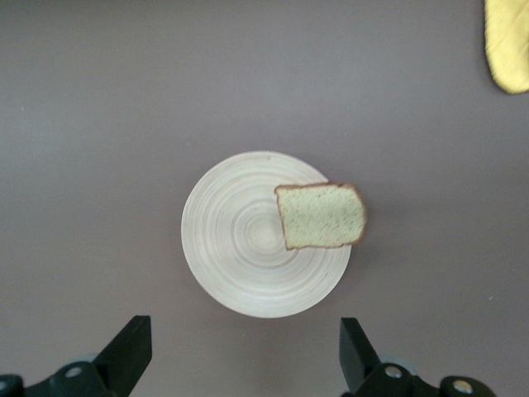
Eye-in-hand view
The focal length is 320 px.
What would it take, sideways and vertically, for the arm to point at the bread? right by 98mm, up by 5mm
Is the plate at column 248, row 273 less than 670mm from the gripper's fingertips? yes
What is the depth value of the bread? 523mm
